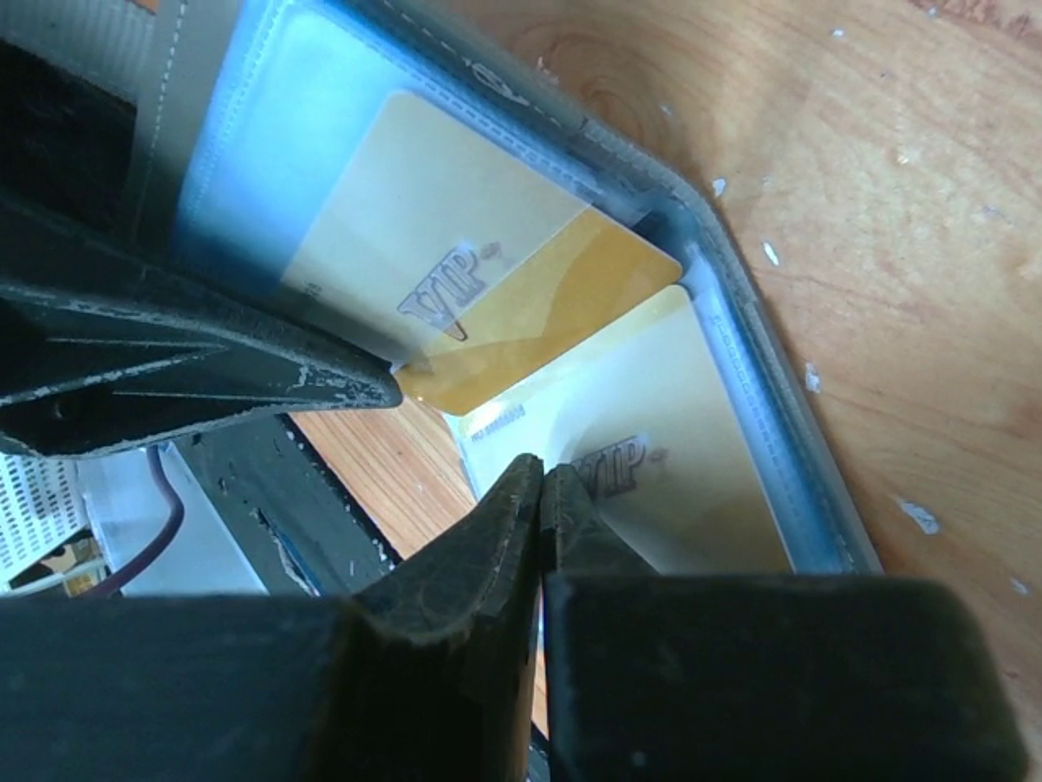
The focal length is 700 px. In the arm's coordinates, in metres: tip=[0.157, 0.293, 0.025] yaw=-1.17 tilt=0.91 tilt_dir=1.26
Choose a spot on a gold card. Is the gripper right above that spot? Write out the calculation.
Gold card: pixel (461, 267)
Spot straight below the gripper: (583, 454)
Offset right in the image: about -0.001 m
Offset up in the image: about 0.046 m
Image right, in the arm's axes = (cos(yaw), sin(yaw)) = (cos(-1.17), sin(-1.17)) = (0.390, -0.921)
Image up, in the arm's axes = (-sin(yaw), cos(yaw)) = (0.921, 0.390)
Move = offset right * image right + offset up * image up = -0.001 * (0.390, -0.921) + 0.046 * (0.921, 0.390) = (0.042, 0.019) m
New position = tip + move = (0.157, 0.293) + (0.042, 0.019) = (0.199, 0.312) m
Distance to move = sqrt(0.042^2 + 0.019^2) = 0.046 m
Lined up (within 0.02 m)? 0.046 >= 0.02, so no
